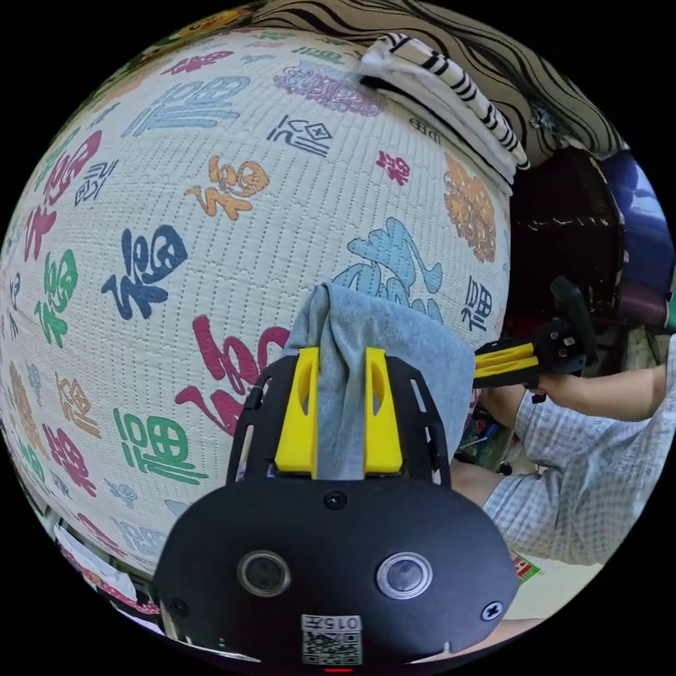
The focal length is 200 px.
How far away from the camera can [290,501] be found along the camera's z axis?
0.04 metres

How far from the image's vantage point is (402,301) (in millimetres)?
207

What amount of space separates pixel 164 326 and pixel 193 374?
1.88 inches

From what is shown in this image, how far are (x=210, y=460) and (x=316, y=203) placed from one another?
274 millimetres

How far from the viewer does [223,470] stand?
0.537ft

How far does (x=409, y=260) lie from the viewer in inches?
7.99

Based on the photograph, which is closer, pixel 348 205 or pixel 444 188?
pixel 348 205

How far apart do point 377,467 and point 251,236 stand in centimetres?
17.7

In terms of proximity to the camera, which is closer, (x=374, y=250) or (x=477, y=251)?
(x=374, y=250)

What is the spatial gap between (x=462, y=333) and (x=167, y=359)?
0.35m

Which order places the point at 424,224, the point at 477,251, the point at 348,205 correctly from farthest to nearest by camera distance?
the point at 477,251 → the point at 424,224 → the point at 348,205

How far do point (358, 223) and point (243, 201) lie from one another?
11.0cm

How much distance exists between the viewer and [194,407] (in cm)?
14.3

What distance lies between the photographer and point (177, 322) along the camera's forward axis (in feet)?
0.42

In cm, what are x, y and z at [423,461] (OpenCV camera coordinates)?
(3.0, 4.3, 6.1)

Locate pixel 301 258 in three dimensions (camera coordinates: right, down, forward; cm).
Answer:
(-3.5, -7.5, 16.0)

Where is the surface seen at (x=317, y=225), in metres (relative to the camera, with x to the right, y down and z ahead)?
(-0.021, -0.108, 0.159)

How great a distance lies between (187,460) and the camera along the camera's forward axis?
0.15 metres

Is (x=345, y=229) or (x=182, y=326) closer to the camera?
(x=182, y=326)

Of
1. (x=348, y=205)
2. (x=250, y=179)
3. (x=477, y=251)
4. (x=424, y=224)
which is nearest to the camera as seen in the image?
(x=250, y=179)

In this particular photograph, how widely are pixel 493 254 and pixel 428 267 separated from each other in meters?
0.20

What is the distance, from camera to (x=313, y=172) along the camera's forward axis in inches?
5.77

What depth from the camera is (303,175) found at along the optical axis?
144 mm
